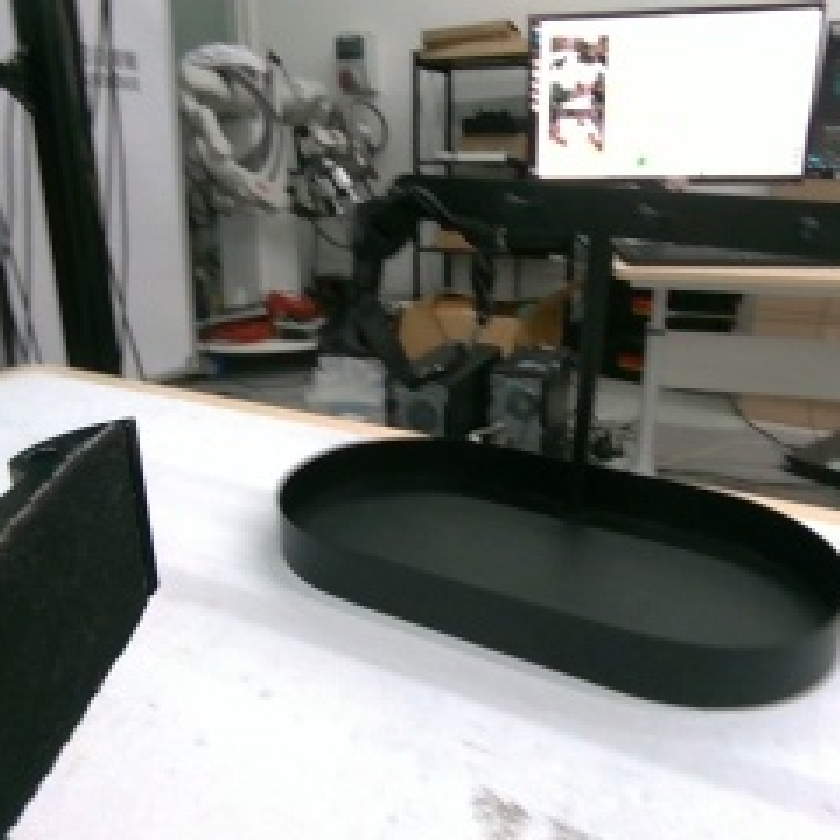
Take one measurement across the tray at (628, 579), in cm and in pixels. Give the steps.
Physical span ≈ 28.4 cm
Edges: (281, 490), (839, 637)
Span in pixels = √((839 - 281)² + (637 - 490)²) = 577 px
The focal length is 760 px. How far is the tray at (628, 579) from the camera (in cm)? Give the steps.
Depth = focal length × physical span / span in pixels = 760 × 28.4 / 577 = 37.4 cm
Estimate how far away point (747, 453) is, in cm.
231.4
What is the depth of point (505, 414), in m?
1.909
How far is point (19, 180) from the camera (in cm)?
167.1
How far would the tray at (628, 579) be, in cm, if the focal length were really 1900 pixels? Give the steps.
Depth = focal length × physical span / span in pixels = 1900 × 28.4 / 577 = 93.5 cm
